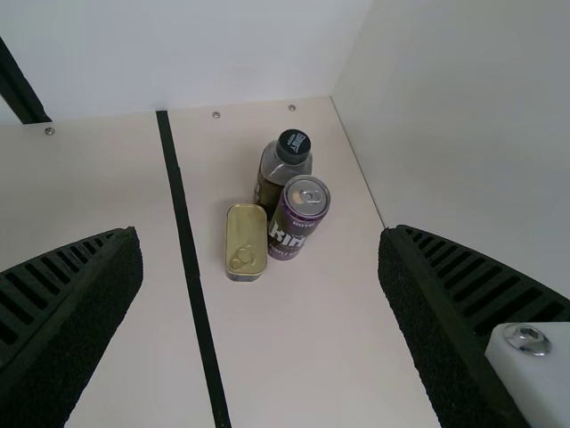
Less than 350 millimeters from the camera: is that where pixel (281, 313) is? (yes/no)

no

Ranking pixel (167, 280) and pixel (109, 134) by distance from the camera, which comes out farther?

pixel (109, 134)

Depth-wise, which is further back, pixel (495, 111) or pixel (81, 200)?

pixel (81, 200)

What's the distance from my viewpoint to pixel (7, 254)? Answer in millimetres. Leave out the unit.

449

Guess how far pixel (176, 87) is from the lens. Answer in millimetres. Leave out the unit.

553

